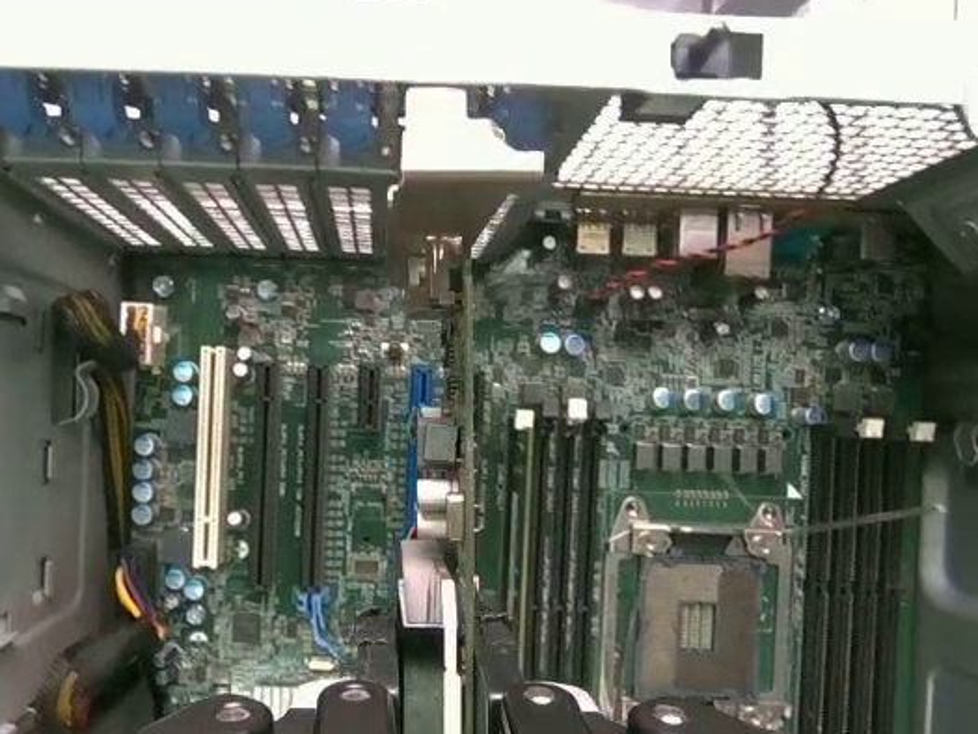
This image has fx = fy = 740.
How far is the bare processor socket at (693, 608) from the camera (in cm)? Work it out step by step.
Physical size ≈ 7.6 cm
Edge pixels: (603, 605), (790, 613)
Size in pixels = √((790 - 603)² + (613 - 605)²) = 187 px
Depth = focal length × physical size / size in pixels = 740 × 7.6 / 187 = 30.1 cm
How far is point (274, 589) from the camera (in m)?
0.293
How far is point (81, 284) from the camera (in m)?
0.257
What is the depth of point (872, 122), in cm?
19.2
